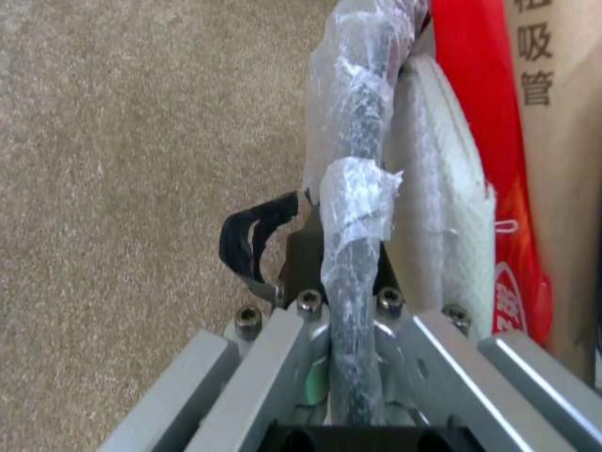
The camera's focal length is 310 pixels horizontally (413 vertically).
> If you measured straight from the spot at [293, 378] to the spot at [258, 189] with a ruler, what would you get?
0.291m
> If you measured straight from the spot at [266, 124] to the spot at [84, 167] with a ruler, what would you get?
0.198m
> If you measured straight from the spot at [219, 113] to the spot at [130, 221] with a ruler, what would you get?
0.137m
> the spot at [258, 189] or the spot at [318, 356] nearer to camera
the spot at [318, 356]
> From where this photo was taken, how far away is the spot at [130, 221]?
0.303m
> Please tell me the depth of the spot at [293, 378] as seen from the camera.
0.084m
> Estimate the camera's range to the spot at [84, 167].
0.299m
